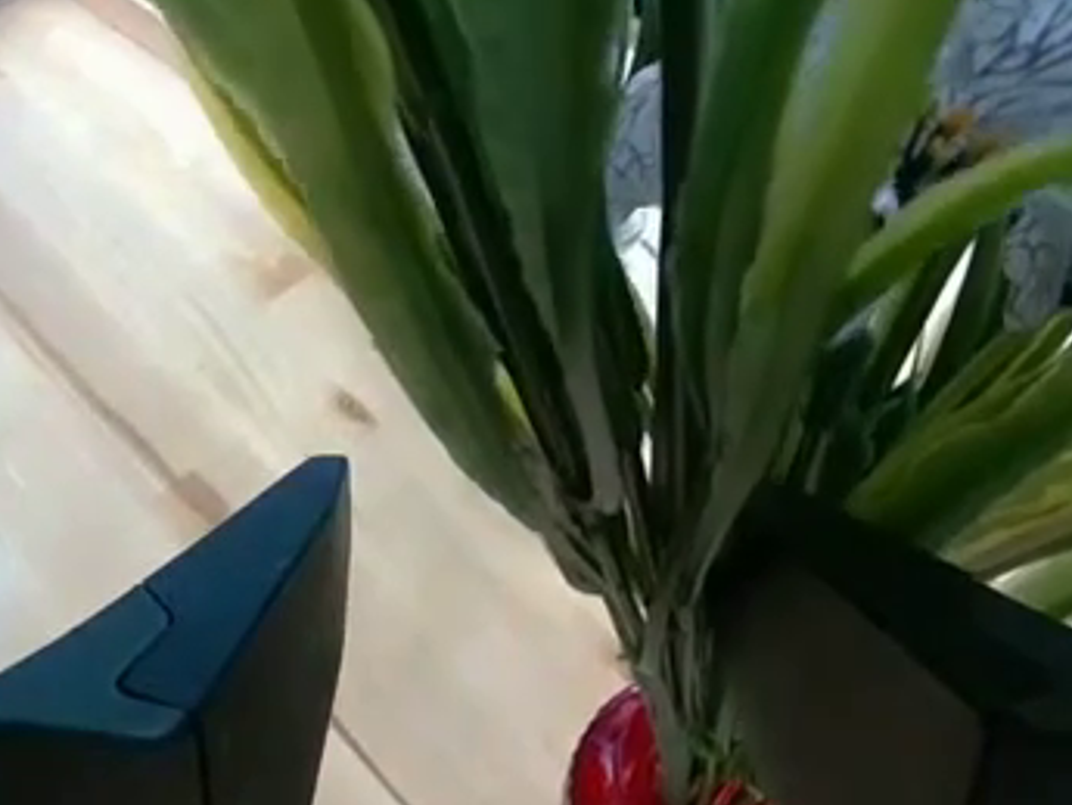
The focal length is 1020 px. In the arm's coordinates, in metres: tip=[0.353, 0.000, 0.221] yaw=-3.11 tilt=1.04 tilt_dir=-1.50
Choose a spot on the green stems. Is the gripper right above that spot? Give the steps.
Green stems: at (644, 533)
Spot straight below the gripper: (549, 506)
Offset right in the picture ~ 0.009 m
Offset up in the picture ~ -0.008 m
Picture right, in the arm's axes = (cos(yaw), sin(yaw)) = (cos(-3.11), sin(-3.11)) = (-1.000, -0.032)
Picture up, in the arm's axes = (-sin(yaw), cos(yaw)) = (0.032, -1.000)
Move = offset right * picture right + offset up * picture up = 0.009 * (-1.000, -0.032) + (-0.008) * (0.032, -1.000) = (-0.009, 0.008) m
Target = tip + move = (0.353, 0.000) + (-0.009, 0.008) = (0.344, 0.008) m
Distance to move = sqrt((-0.009)**2 + 0.008**2) = 0.012 m
Lined up (within 0.02 m)? 0.012 < 0.02, so yes
